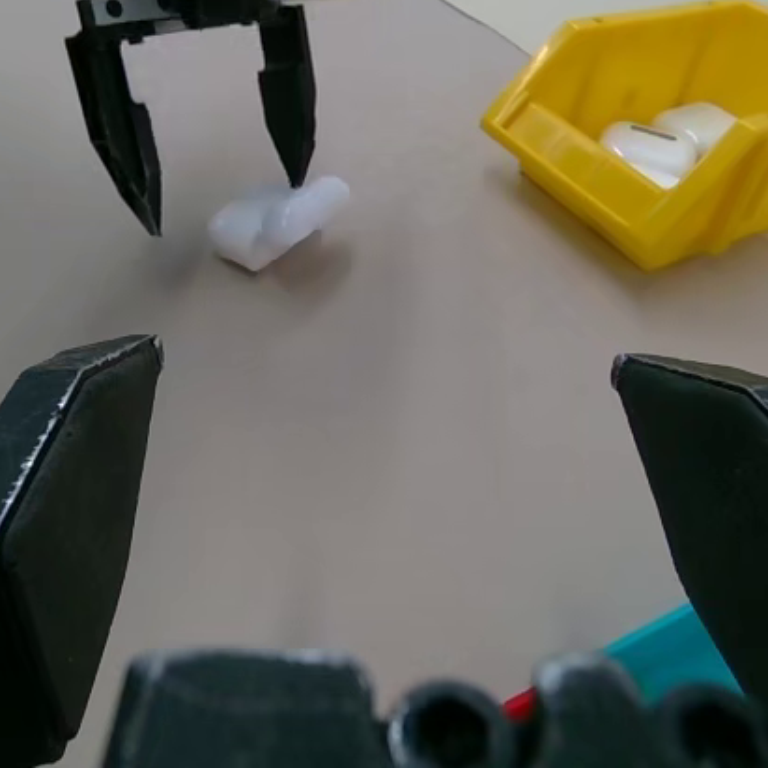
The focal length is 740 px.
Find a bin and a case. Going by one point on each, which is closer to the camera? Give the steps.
Bin: pixel (761, 96), depth ≈ 39.3 cm
Case: pixel (283, 221), depth ≈ 29.1 cm
Comparison: 29.1 < 39.3
Closer: case
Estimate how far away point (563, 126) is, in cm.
33.3
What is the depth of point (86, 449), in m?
0.071
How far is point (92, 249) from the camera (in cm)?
30.4
